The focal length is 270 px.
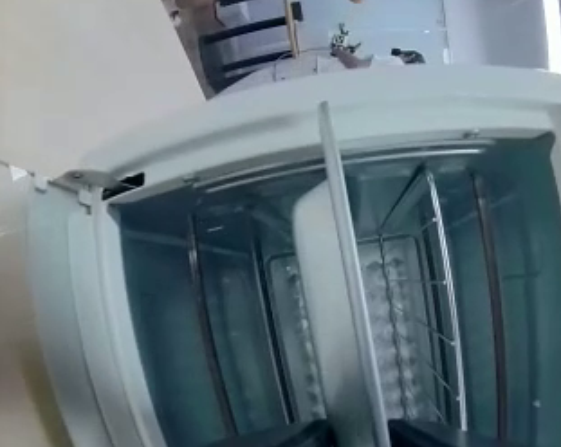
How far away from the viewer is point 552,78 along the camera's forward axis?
82 millimetres

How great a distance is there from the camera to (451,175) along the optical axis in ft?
0.447

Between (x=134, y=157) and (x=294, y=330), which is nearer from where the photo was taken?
(x=134, y=157)

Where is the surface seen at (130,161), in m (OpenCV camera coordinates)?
(-0.065, -0.029, 0.121)

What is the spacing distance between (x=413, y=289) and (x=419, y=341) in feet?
0.231

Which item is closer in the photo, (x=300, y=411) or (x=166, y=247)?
(x=166, y=247)

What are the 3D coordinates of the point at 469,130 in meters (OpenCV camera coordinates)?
(0.074, -0.043, 0.095)

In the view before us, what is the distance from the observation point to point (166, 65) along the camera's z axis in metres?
0.267

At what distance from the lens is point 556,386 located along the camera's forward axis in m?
0.074

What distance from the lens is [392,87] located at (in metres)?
0.098

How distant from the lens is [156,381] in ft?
0.421

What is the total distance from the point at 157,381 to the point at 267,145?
0.419 feet

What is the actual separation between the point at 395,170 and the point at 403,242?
0.221 m

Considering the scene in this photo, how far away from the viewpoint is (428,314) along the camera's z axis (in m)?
0.282

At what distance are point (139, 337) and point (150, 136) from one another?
0.094 m

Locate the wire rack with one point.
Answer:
(437, 300)

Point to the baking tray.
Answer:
(331,280)

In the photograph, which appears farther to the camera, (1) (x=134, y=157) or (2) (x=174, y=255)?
(2) (x=174, y=255)

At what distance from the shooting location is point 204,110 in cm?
11.4
